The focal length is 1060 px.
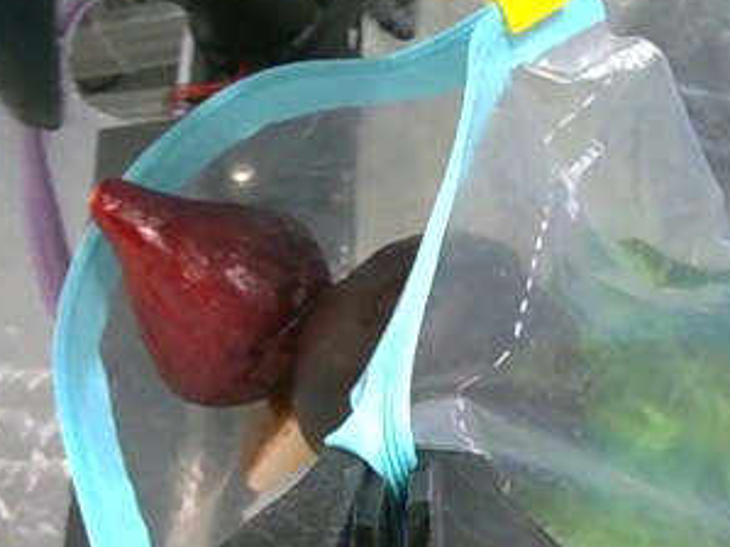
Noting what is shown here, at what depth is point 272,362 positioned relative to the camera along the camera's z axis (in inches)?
9.74

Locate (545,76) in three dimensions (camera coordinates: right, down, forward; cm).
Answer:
(3.3, -3.5, 18.8)

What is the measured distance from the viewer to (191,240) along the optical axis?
0.246 m

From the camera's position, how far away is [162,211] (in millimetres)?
247

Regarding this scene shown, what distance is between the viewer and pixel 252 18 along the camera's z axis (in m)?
0.476

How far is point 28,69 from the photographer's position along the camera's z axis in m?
0.222

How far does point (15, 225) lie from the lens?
1.683ft

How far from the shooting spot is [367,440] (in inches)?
4.67

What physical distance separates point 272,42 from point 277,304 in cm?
27.2

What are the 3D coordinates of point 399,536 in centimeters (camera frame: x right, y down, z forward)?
(0.3, 2.3, 9.1)

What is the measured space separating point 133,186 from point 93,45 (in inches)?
12.50

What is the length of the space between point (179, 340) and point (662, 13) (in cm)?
32.7

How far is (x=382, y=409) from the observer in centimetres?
12.0

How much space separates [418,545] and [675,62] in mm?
425

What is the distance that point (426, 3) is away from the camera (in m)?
0.517

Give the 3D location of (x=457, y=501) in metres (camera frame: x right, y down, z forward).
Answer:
(0.009, 0.021, 0.099)
